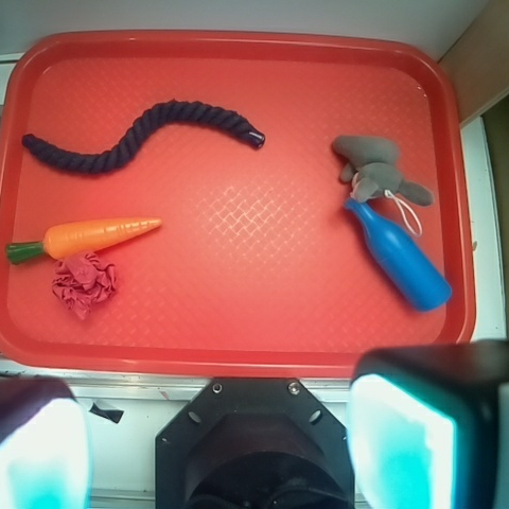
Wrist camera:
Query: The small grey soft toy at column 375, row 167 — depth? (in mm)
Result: 279 mm
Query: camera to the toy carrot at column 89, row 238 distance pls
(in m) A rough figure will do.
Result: 0.27 m
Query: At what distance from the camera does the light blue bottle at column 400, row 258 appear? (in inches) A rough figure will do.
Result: 11 in
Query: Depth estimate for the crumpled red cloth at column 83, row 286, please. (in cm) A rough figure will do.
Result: 26 cm
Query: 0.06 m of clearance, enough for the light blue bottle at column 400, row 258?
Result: yes
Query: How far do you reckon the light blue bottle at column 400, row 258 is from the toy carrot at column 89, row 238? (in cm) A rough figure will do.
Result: 25 cm
